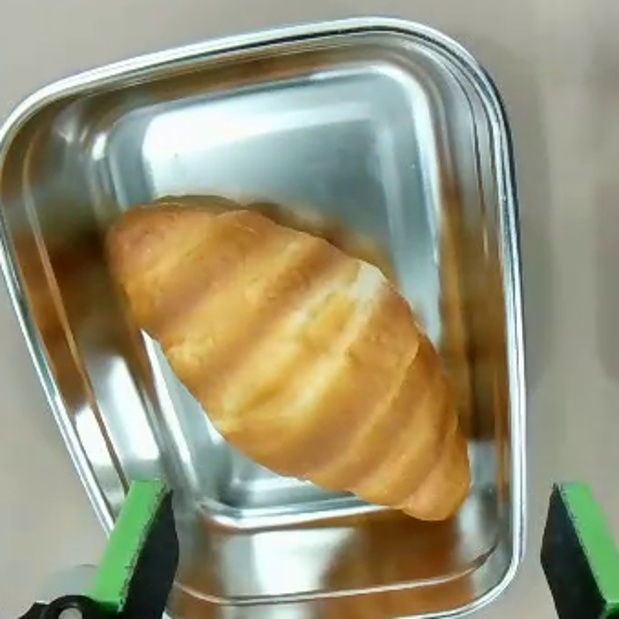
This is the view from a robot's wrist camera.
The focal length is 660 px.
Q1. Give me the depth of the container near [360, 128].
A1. Approximately 0.194 meters.

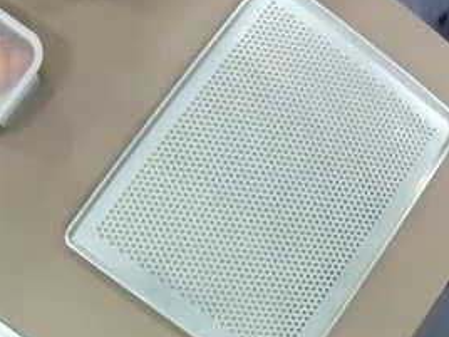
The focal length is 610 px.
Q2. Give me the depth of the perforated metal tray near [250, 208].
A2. Approximately 0.686 meters.

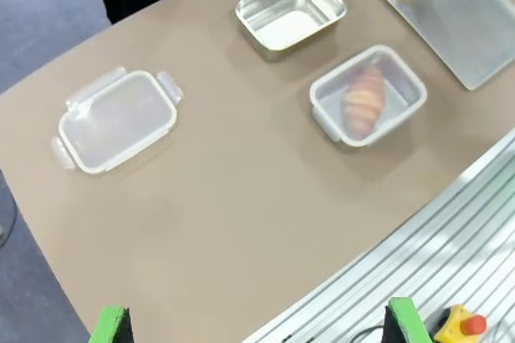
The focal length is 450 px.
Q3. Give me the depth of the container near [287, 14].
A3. Approximately 0.829 meters.

